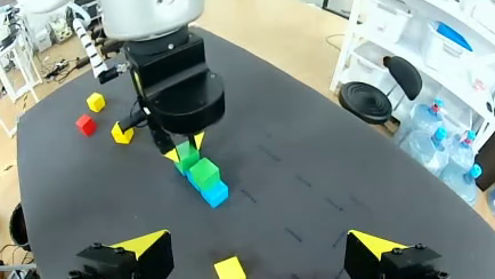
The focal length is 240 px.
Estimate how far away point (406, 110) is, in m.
1.212
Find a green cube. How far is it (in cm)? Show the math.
Pixel: (205, 174)
Edge pixels: (196, 163), (214, 185)
Size in pixels = √((214 − 196)² + (185 − 163)²) = 28 px
Actual size ≈ 3.9 cm
Distance from the camera = focal length × actual size / size in pixels = 240 × 3.9 / 28 = 33.4 cm
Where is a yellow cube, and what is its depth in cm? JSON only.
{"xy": [230, 272], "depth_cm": 26.3}
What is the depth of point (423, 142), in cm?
101.8
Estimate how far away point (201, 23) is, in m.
2.446
